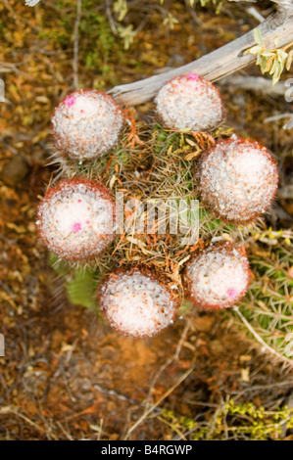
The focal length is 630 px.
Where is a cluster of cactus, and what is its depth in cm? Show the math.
Location: (149, 181)
Endpoints: (161, 89), (170, 322)
Apparent size = √((170 - 161)² + (322 - 89)²) = 233 px
True size ≈ 24.0 cm
Depth = focal length · true size / apparent size = 630 · 24.0 / 233 = 64.9 cm
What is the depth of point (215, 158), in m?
0.623
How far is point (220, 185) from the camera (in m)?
0.613
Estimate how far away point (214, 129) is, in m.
0.688
